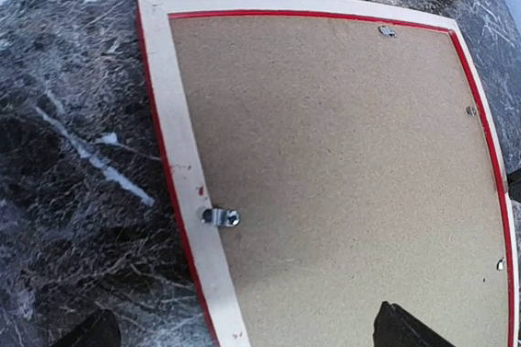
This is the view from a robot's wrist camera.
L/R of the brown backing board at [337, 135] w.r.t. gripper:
Right
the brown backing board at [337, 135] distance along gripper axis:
118 millimetres
